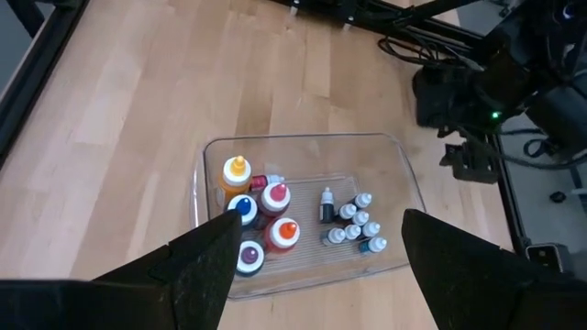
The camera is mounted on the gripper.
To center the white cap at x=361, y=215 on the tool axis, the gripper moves 74 millimeters right and 133 millimeters down.
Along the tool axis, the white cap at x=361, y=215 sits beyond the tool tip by 243 millimeters.
